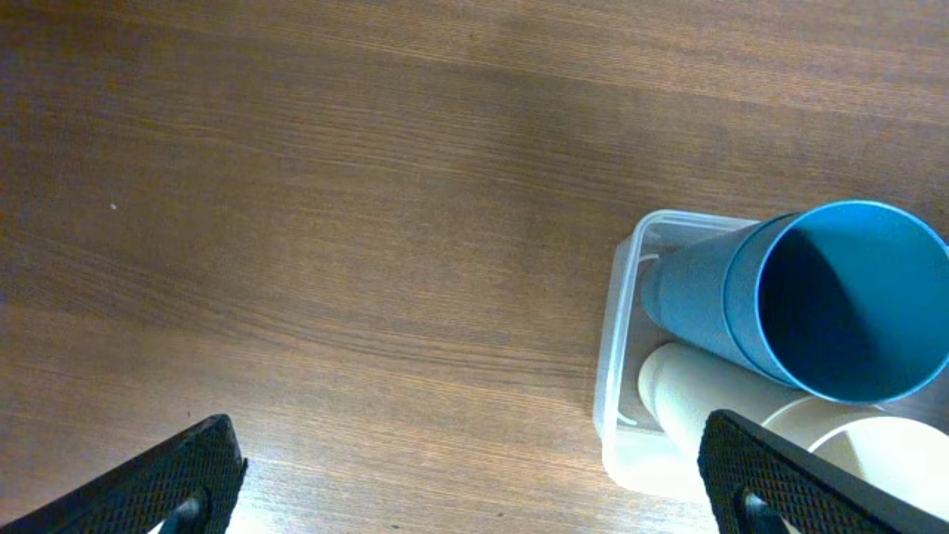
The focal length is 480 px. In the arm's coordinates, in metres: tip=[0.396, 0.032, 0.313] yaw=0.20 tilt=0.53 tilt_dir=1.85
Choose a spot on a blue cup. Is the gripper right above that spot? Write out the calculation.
Blue cup: pixel (808, 295)
Where the gripper would land: (489, 335)
Error right in the image ~ 0.197 m
Error up in the image ~ 0.035 m
Image right, in the arm's axes = (cos(yaw), sin(yaw)) = (cos(0.20), sin(0.20)) = (0.980, 0.199)
Image up, in the arm's axes = (-sin(yaw), cos(yaw)) = (-0.199, 0.980)
Move = error right * image right + error up * image up = 0.197 * (0.980, 0.199) + 0.035 * (-0.199, 0.980) = (0.186, 0.074) m
Goal = tip + move = (0.396, 0.032) + (0.186, 0.074) = (0.582, 0.106) m
Length of the move = sqrt(0.186**2 + 0.074**2) = 0.200 m
Lined up (within 0.02 m)? 0.200 >= 0.02, so no
